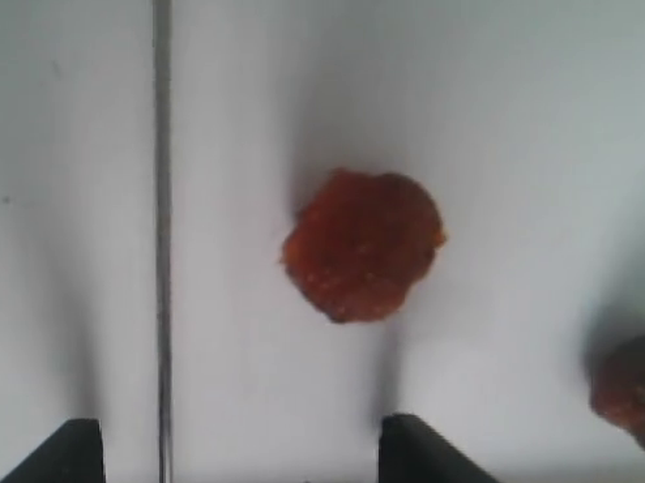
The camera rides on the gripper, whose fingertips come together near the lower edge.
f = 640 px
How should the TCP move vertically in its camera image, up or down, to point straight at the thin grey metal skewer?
up
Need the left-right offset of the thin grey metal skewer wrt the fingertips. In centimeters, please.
1.5 to the left
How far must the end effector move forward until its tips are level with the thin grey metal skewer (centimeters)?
1.2
